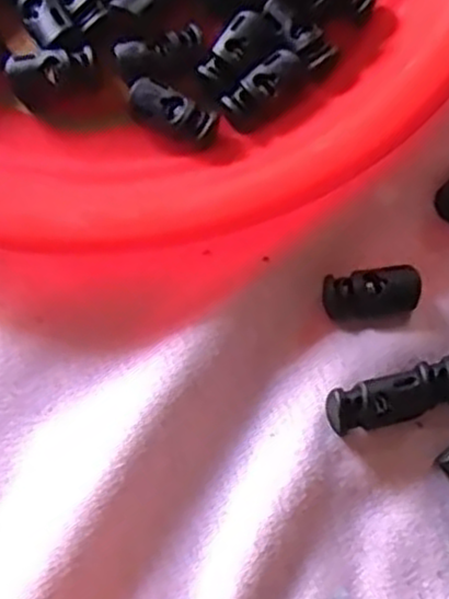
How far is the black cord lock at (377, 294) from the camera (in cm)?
23.3
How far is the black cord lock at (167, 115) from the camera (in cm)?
24.4
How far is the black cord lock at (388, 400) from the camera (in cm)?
22.3
